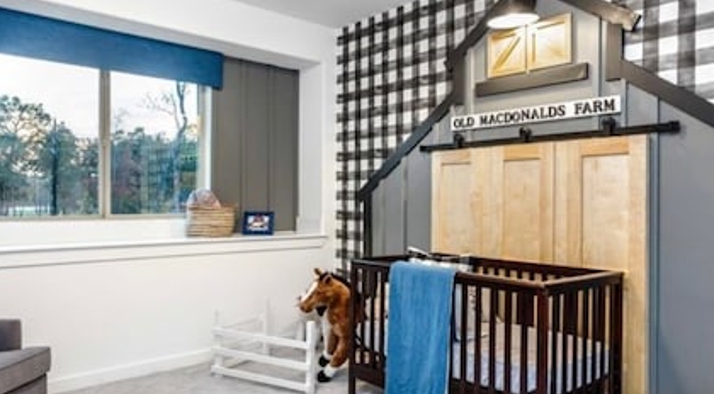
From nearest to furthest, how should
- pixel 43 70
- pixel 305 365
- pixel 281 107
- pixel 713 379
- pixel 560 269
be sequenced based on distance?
pixel 713 379
pixel 560 269
pixel 305 365
pixel 43 70
pixel 281 107

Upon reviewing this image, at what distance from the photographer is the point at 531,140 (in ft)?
9.65

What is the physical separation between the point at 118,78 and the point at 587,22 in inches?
124

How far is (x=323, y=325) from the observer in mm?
3539

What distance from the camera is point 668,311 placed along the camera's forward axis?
2340mm

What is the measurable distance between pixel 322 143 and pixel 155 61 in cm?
132

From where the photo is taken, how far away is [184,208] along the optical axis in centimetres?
434

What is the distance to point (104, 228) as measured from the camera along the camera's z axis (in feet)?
12.9

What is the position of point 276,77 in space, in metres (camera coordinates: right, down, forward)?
(-0.65, -1.00, 4.69)

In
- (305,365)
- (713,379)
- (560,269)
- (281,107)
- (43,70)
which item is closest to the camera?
(713,379)

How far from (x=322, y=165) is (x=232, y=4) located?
135 centimetres

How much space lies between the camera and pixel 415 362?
2.61 m

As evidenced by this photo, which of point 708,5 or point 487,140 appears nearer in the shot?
point 708,5

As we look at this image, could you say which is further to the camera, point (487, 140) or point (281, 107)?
point (281, 107)

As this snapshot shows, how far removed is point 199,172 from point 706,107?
3530mm

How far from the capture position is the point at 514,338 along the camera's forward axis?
256cm

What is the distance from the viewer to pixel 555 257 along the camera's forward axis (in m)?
2.79

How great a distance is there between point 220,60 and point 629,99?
3029 millimetres

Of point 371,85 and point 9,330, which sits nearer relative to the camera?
point 9,330

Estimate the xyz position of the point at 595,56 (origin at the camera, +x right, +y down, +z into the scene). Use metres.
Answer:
(1.24, -0.73, 2.67)

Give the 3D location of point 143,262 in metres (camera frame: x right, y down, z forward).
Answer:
(-1.36, 0.43, 3.70)

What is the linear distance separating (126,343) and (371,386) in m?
1.59

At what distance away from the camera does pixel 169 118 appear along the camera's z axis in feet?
14.1
